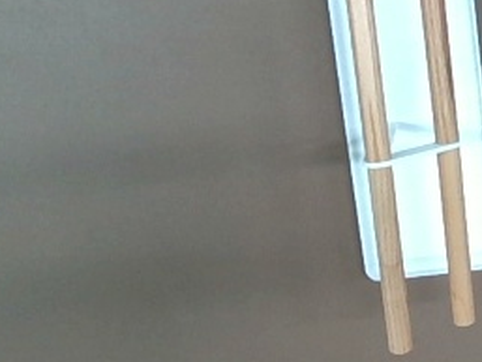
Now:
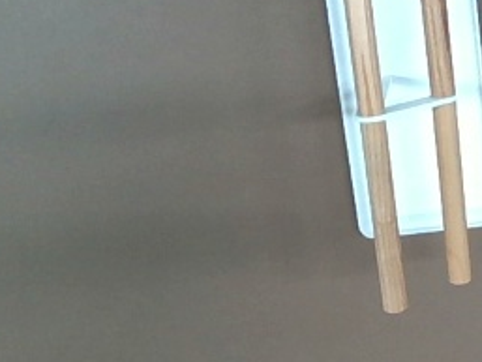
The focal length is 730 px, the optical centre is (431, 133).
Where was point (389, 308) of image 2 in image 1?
[394, 349]
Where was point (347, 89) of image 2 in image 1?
[355, 135]
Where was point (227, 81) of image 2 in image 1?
[239, 127]
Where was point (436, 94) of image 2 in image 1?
[440, 140]
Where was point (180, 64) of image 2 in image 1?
[194, 111]
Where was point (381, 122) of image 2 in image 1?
[388, 168]
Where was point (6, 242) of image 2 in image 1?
[21, 285]
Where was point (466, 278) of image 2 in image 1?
[470, 320]
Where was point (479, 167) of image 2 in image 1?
out of view
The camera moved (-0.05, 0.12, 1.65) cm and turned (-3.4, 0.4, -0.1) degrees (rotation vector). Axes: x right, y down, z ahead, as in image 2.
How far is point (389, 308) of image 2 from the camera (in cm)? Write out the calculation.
Same point in image 1: (394, 349)
Lens distortion: small
Without the rotation = (394, 349) rotated by (3.4, -0.4, 0.1) degrees = (389, 303)
Parallax in y = 303 - 308 = -5 px, too small to triangulate
Depth ≈ 43.4 cm
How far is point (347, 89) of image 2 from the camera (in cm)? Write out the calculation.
Same point in image 1: (355, 135)
Lens distortion: small
Without the rotation = (355, 135) rotated by (3.4, -0.4, 0.1) degrees = (350, 91)
Parallax in x = 350 - 347 = 3 px, too small to triangulate
Depth ≈ 52.8 cm
